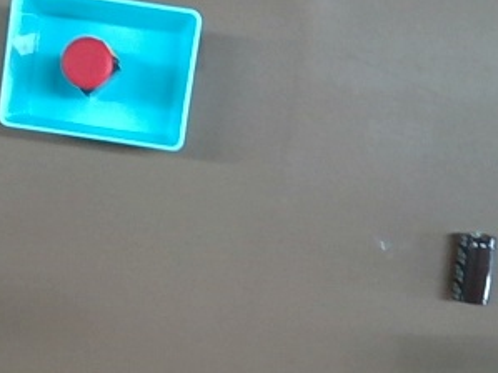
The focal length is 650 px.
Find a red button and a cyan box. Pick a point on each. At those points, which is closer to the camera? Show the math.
Red button: pixel (89, 64), depth ≈ 48.4 cm
Cyan box: pixel (157, 87), depth ≈ 56.3 cm
Compare the depths: 48.4 < 56.3
Closer: red button
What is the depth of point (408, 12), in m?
0.561
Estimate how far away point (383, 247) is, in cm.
58.5
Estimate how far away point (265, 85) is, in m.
0.566
